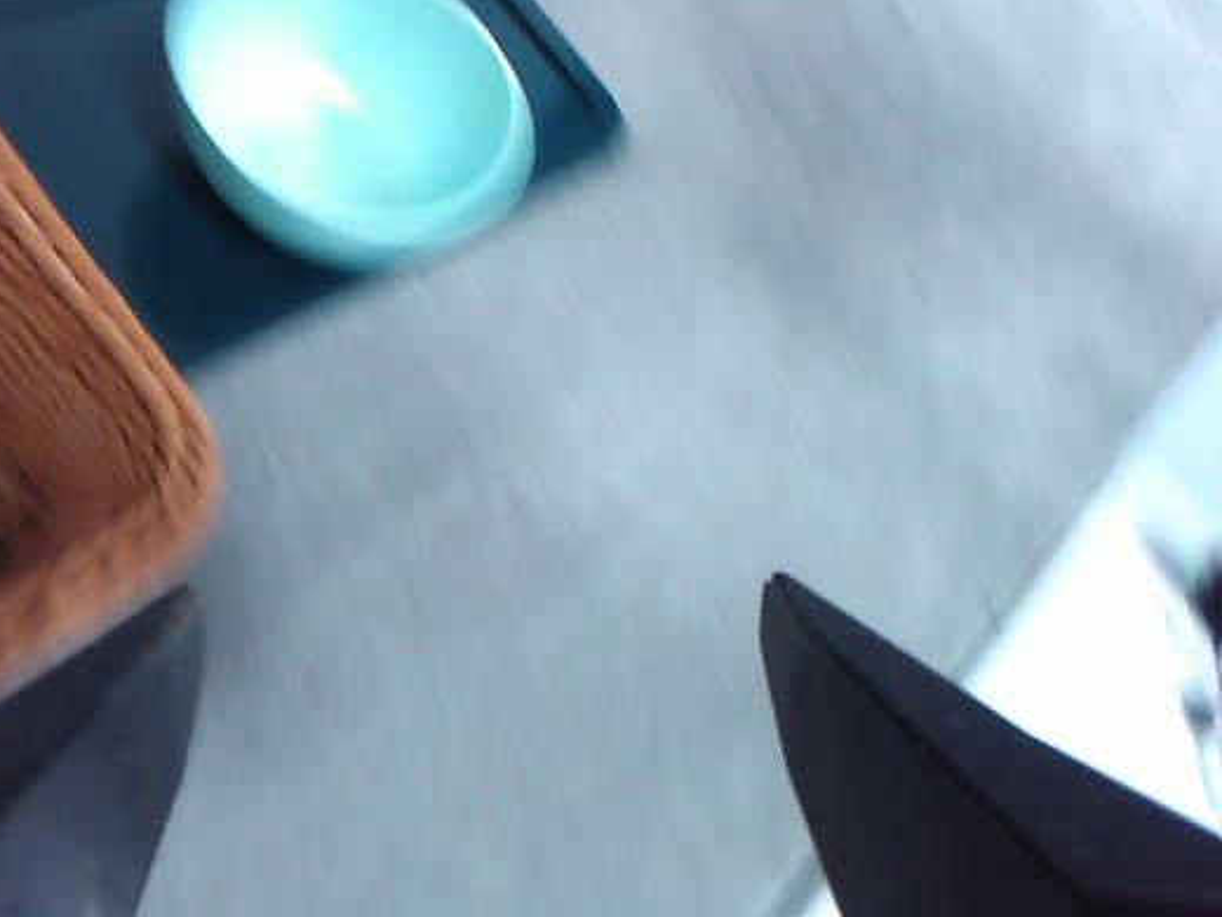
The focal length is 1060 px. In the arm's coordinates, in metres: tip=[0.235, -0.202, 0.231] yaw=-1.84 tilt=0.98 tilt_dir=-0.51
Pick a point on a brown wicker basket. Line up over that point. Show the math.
Brown wicker basket: pixel (34, 447)
Going straight down, the gripper lands at: (232, 869)
Offset right in the image ≈ -0.072 m
Offset up in the image ≈ 0.100 m
Image right, in the arm's axes = (cos(yaw), sin(yaw)) = (cos(-1.84), sin(-1.84)) = (-0.266, -0.964)
Image up, in the arm's axes = (-sin(yaw), cos(yaw)) = (0.964, -0.266)
Move = offset right × image right + offset up × image up = -0.072 × (-0.266, -0.964) + 0.100 × (0.964, -0.266) = (0.116, 0.043) m
Target = tip + move = (0.235, -0.202) + (0.116, 0.043) = (0.351, -0.159) m
Distance to move = √(0.116² + 0.043²) = 0.124 m
Lined up before the move (within 0.02 m)? 0.124 ≥ 0.02, so no
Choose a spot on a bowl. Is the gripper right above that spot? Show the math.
Bowl: pixel (353, 106)
Going straight down, the gripper lands at: (232, 869)
Offset right in the image ≈ 0.009 m
Offset up in the image ≈ 0.266 m
Image right, in the arm's axes = (cos(yaw), sin(yaw)) = (cos(-1.84), sin(-1.84)) = (-0.266, -0.964)
Image up, in the arm's axes = (-sin(yaw), cos(yaw)) = (0.964, -0.266)
Move = offset right × image right + offset up × image up = 0.009 × (-0.266, -0.964) + 0.266 × (0.964, -0.266) = (0.254, -0.079) m
Target = tip + move = (0.235, -0.202) + (0.254, -0.079) = (0.489, -0.281) m
Distance to move = √(0.254² + (-0.079)²) = 0.266 m
Lined up (within 0.02 m)? 0.266 ≥ 0.02, so no
